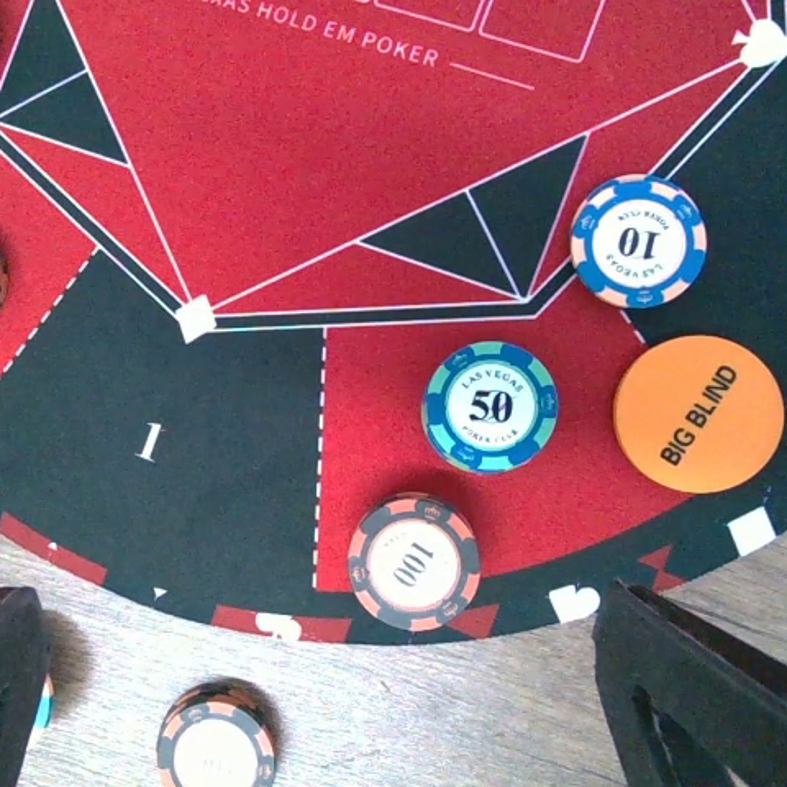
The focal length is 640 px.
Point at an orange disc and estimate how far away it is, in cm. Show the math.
Location: (699, 410)
Opposite edges: (614, 414), (782, 414)
Apparent span = 782 - 614 = 168 px
Actual span ≈ 5.0 cm
Distance from the camera = focal length × actual span / apparent span = 640 × 5.0 / 168 = 19.0 cm
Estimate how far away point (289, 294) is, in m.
0.219
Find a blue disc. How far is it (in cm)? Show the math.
Location: (636, 233)
Opposite edges: (571, 241), (705, 241)
Apparent span = 705 - 571 = 134 px
Actual span ≈ 4.0 cm
Distance from the camera = focal length × actual span / apparent span = 640 × 4.0 / 134 = 19.1 cm
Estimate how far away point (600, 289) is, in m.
0.199
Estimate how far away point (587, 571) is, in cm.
20.3
